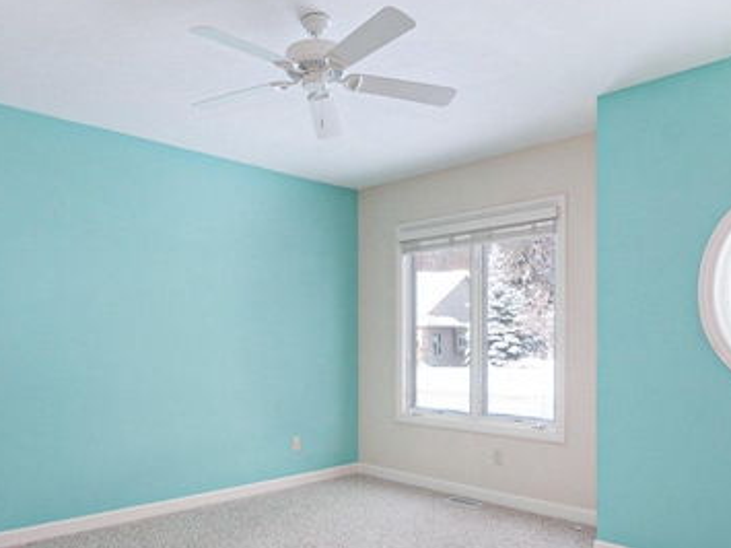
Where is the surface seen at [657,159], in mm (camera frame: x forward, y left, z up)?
(3753, -1497, 580)

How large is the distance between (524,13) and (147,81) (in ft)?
6.08

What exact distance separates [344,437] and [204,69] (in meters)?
3.52

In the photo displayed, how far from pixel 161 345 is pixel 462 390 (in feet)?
7.71

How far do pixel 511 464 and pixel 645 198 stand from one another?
6.87 ft

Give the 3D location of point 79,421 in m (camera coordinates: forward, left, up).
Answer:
(3.94, 1.79, -0.92)

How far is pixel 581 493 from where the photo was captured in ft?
14.8

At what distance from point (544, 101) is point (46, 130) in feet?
9.62

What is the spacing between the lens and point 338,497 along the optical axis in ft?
16.1

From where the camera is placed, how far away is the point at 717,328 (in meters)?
3.48

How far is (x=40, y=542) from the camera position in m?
3.60

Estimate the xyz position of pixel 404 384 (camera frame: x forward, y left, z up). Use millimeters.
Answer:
(5615, -312, -929)

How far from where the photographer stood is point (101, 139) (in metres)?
4.21

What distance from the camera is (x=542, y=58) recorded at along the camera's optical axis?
3.44m

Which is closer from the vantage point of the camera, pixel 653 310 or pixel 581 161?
pixel 653 310

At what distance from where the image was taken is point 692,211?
3.62m

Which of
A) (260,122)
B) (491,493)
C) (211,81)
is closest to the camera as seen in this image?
(211,81)

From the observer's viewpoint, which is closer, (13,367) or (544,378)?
(13,367)

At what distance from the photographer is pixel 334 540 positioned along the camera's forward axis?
12.7 feet

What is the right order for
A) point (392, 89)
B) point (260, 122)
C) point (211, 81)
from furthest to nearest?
point (260, 122), point (211, 81), point (392, 89)

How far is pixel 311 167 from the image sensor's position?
5.32 m

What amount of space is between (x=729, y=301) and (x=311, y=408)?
10.2 ft

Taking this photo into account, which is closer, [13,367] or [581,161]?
[13,367]
